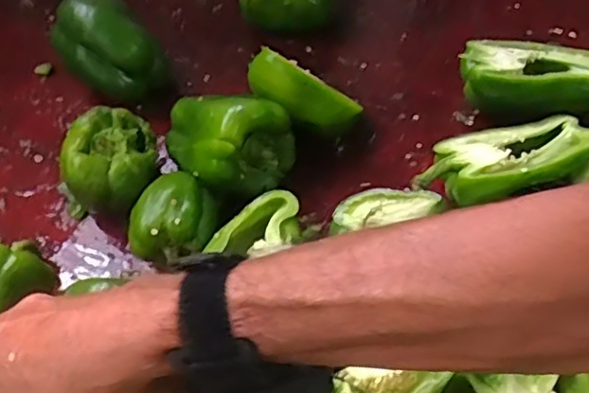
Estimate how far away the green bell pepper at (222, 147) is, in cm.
47.7
